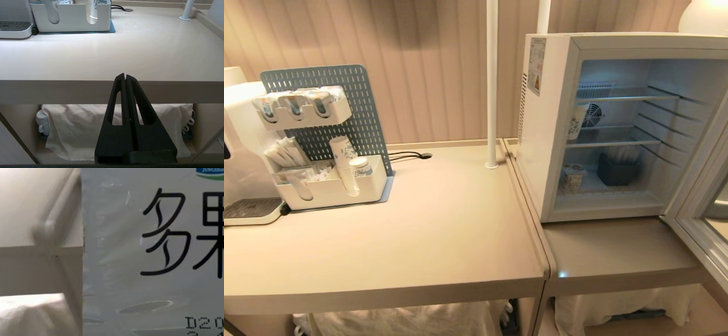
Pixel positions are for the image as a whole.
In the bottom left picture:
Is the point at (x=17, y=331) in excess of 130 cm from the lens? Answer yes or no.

no

